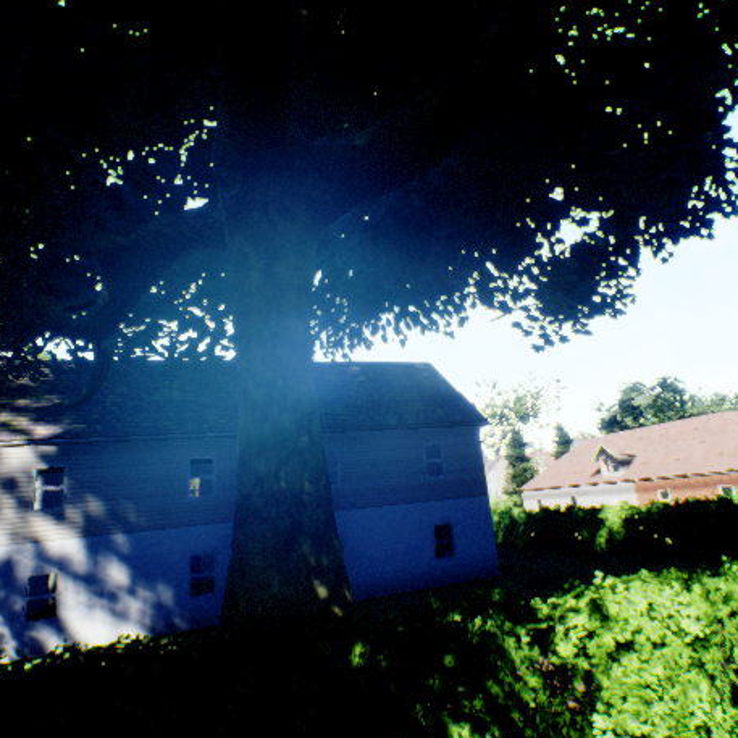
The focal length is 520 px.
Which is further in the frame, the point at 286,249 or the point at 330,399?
the point at 330,399

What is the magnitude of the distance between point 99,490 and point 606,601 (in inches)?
694

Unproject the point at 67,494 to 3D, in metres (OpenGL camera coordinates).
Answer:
(-10.55, -4.39, -18.52)

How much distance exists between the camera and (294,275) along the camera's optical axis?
10.0 m

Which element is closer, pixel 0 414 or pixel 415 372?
pixel 0 414

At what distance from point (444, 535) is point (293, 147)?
67.5ft

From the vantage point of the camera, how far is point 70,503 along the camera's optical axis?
60.7ft

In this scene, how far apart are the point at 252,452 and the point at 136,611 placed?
12456 mm

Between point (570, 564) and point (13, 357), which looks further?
point (570, 564)

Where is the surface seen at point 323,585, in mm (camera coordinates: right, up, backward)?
(-760, -3692, -8962)

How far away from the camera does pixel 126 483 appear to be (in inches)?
757

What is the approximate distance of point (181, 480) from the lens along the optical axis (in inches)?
783

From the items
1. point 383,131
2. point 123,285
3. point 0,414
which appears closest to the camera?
point 383,131

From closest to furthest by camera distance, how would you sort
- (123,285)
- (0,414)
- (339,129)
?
(123,285)
(339,129)
(0,414)

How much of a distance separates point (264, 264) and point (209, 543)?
1351cm

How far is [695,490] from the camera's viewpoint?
36368 millimetres

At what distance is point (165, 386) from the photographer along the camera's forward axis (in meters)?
23.3

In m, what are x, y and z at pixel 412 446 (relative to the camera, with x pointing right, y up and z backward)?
(2.01, -3.48, -23.45)

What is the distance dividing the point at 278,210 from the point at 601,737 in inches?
367

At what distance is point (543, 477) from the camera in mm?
53118

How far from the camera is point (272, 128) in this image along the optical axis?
895 cm

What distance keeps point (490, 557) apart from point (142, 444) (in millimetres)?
15460

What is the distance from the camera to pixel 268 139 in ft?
29.8
